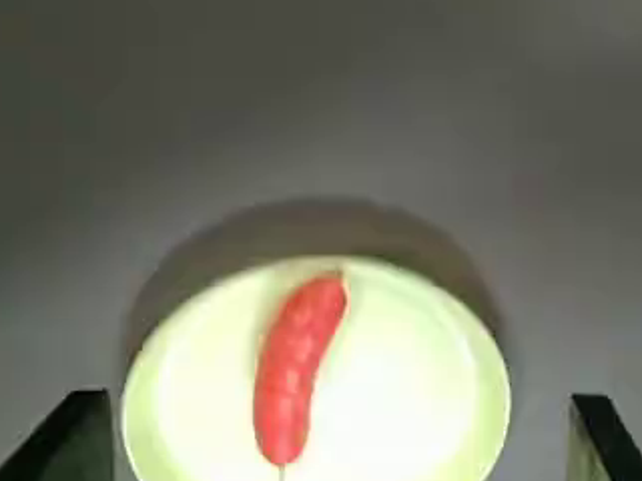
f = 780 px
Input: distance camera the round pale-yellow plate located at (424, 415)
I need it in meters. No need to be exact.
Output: 0.41
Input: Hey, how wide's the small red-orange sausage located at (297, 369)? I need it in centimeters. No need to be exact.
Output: 3
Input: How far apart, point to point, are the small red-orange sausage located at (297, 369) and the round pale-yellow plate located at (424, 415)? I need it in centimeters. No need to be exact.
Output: 8
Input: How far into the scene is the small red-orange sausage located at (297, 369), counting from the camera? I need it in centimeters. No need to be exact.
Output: 37
